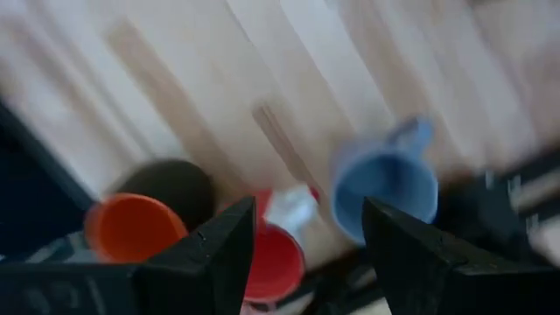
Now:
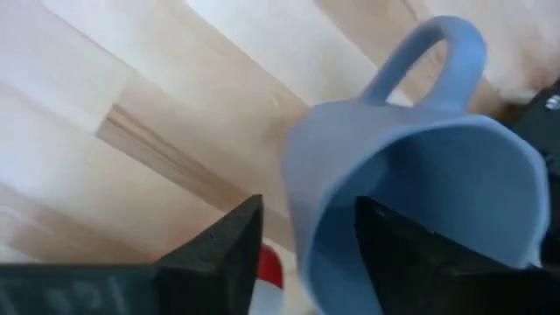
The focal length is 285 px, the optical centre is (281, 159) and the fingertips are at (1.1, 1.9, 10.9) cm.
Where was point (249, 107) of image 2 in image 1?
[325, 123]
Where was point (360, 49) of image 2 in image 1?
[387, 104]
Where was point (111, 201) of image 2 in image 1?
[243, 150]
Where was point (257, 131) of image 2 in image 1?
[324, 137]
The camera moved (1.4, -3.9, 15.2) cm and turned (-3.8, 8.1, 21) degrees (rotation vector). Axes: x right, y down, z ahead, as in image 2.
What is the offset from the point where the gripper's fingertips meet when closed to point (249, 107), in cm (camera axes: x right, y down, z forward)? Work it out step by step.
Match in image 1: (325, 123)
Lens distortion: small, but the parallax is too slight for a reliable depth
Depth ≈ 16.9 cm
Right of the camera = (x − centre x) × depth / focal length = (249 − 281) × 16.9 / 285 = -1.9 cm
Down from the camera = (y − centre y) × depth / focal length = (107 − 159) × 16.9 / 285 = -3.1 cm
From the fingertips = (right, down, depth) − fingertips = (-1.9, -3.1, 16.9) − (1.1, 1.9, 10.9) = (-3.0, -5.0, 6.0) cm
Is that point where the fingertips would close? no
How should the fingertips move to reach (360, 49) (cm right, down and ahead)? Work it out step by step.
Match in image 1: (387, 104)
Lens distortion: too large to triangulate
Depth ≈ 16.8 cm
Right of the camera = (x − centre x) × depth / focal length = (360 − 281) × 16.8 / 285 = 4.7 cm
Down from the camera = (y − centre y) × depth / focal length = (49 − 159) × 16.8 / 285 = -6.5 cm
From the fingertips = (right, down, depth) − fingertips = (4.7, -6.5, 16.8) − (1.1, 1.9, 10.9) = (3.6, -8.4, 5.9) cm
Is that point where the fingertips would close? no
